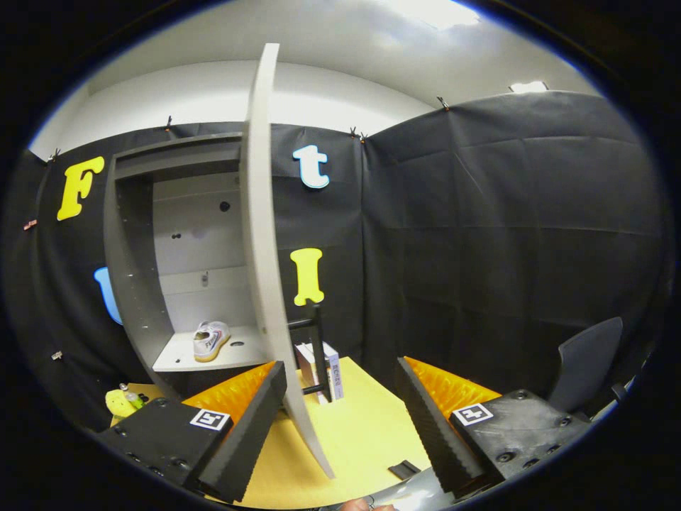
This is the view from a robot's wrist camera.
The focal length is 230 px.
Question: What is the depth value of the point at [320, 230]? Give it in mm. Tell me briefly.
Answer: From the viewpoint of this photo, the point at [320, 230] is 1131 millimetres away.

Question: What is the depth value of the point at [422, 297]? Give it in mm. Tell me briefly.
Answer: From the viewpoint of this photo, the point at [422, 297] is 1018 millimetres away.

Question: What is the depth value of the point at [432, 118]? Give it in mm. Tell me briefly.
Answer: From the viewpoint of this photo, the point at [432, 118] is 844 millimetres away.

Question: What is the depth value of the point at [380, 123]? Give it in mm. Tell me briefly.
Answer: From the viewpoint of this photo, the point at [380, 123] is 1264 millimetres away.

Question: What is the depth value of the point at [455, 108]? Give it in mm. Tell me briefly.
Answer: From the viewpoint of this photo, the point at [455, 108] is 719 millimetres away.

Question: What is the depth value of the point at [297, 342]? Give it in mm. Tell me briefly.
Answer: From the viewpoint of this photo, the point at [297, 342] is 1097 millimetres away.

